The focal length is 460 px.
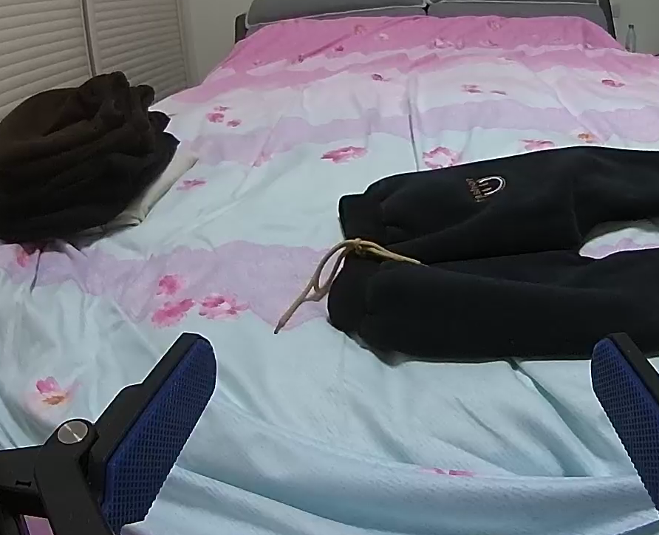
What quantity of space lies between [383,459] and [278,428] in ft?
0.227

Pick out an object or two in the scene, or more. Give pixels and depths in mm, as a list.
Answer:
- bed (335, 445): 279 mm
- tan drawstring (354, 246): 425 mm

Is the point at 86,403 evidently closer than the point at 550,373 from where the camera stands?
No

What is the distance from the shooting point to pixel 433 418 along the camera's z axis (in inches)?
11.30

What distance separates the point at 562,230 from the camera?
41.0cm

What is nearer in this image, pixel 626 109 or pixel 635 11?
pixel 626 109

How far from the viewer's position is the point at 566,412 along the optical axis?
10.22 inches

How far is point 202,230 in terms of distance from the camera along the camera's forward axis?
0.543m

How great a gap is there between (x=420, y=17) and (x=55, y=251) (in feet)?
5.313

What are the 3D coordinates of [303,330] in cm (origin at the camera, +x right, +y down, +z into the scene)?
(-2.2, 5.3, 37.7)

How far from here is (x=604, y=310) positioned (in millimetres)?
292

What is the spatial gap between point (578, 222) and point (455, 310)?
0.208m

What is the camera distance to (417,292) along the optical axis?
1.094 feet

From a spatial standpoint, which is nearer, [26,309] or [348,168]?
[26,309]

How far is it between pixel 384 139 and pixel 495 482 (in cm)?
54.9

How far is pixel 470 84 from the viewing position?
2.766 ft

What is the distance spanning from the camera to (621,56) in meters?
1.065

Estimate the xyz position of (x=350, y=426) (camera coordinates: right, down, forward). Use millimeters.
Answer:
(11, 107, 292)
